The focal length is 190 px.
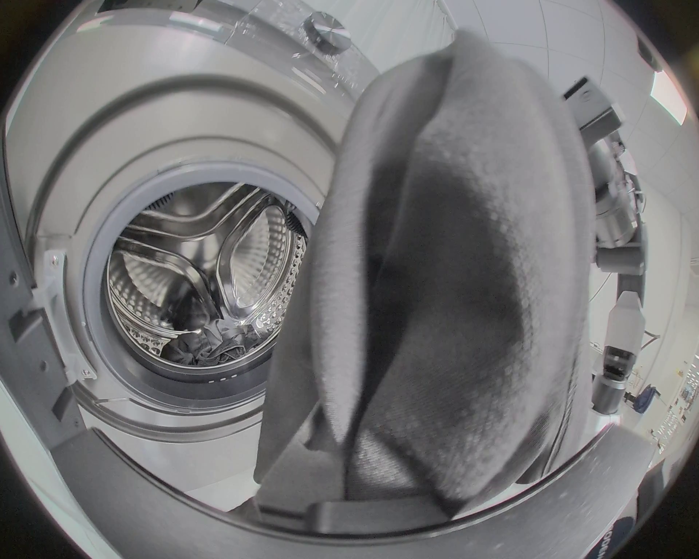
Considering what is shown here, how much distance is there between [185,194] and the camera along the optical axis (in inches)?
11.75

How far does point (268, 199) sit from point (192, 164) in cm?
36.4

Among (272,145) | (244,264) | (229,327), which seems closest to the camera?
(272,145)

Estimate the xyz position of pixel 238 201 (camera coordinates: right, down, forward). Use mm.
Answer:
(-261, -180, 388)

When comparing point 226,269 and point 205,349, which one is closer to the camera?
point 205,349

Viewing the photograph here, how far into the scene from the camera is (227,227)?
38.4 cm

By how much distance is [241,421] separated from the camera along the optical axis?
0.815 feet

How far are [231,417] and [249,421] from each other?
0.05m

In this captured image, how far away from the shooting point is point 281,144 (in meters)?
0.16

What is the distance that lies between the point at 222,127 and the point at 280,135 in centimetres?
5.7

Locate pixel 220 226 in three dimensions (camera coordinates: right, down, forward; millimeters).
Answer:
(-294, -118, 371)

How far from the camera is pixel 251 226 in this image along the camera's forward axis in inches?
17.40

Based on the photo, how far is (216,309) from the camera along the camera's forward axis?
0.44 meters

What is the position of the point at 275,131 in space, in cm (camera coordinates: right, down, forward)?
(-7.2, -14.4, 14.9)

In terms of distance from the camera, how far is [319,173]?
205 mm

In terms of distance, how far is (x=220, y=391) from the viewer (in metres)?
0.23

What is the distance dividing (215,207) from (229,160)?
0.981 ft

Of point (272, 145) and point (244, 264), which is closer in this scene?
point (272, 145)

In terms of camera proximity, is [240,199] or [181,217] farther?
[240,199]

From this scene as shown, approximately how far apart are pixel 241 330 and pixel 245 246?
0.724 ft

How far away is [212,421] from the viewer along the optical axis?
0.673ft

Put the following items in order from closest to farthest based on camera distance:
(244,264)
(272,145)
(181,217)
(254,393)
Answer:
(272,145) < (254,393) < (181,217) < (244,264)

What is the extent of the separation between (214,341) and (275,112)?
0.42 meters
